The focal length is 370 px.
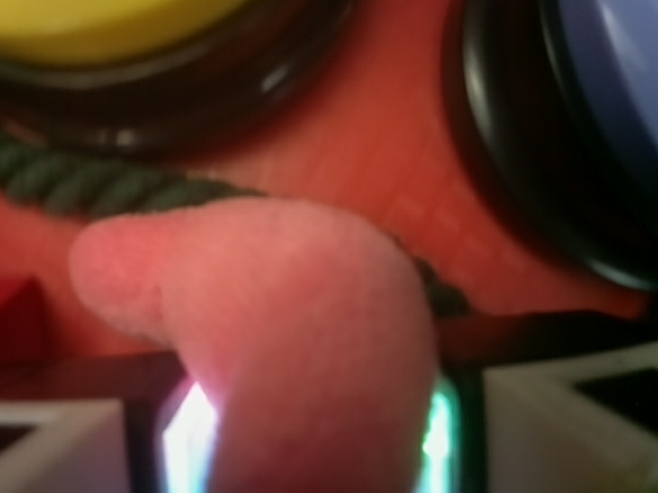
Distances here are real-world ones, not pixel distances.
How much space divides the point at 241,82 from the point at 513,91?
48 millimetres

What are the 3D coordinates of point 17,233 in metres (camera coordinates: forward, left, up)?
(0.069, 0.065, 0.003)

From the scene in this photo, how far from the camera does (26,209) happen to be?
6.9cm

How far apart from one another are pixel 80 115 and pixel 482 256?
0.082 m

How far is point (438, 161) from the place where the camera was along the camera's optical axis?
7.9 centimetres

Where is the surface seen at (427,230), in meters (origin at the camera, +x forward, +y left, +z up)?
(0.079, -0.021, 0.003)

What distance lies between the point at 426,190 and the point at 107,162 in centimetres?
6.4

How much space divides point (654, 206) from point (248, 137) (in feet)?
0.233

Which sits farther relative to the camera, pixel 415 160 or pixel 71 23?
pixel 415 160

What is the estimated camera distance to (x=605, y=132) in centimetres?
5.4

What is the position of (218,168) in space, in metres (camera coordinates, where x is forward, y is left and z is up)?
(0.074, 0.022, 0.016)

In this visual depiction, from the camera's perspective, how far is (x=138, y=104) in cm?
5.9

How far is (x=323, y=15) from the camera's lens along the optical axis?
0.207 feet

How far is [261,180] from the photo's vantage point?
0.247 feet

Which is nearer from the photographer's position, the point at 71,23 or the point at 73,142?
the point at 71,23

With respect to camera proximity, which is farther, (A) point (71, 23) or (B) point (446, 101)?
(B) point (446, 101)

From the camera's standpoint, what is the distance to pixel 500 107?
6.8 cm

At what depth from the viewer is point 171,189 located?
2.74 inches

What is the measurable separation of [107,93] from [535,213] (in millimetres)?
78

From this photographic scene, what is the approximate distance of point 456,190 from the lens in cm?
7.9
